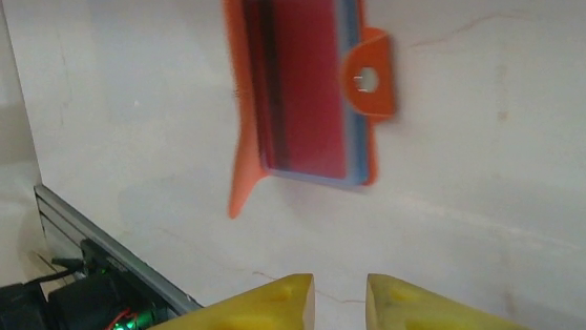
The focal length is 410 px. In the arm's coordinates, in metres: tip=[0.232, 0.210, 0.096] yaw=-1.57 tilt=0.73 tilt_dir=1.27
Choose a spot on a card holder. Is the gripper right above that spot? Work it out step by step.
Card holder: at (364, 82)
Going straight down, the gripper lands at: (485, 188)
Offset right in the image ≈ -0.043 m
Offset up in the image ≈ 0.039 m
Image right, in the arm's axes = (cos(yaw), sin(yaw)) = (cos(-1.57), sin(-1.57)) = (0.001, -1.000)
Image up, in the arm's axes = (-sin(yaw), cos(yaw)) = (1.000, 0.001)
Move = offset right · image right + offset up · image up = -0.043 · (0.001, -1.000) + 0.039 · (1.000, 0.001) = (0.039, 0.043) m
Goal = tip + move = (0.232, 0.210) + (0.039, 0.043) = (0.271, 0.253) m
Length of the move = √(0.039² + 0.043²) = 0.058 m
Lined up (within 0.02 m)? 0.058 ≥ 0.02, so no
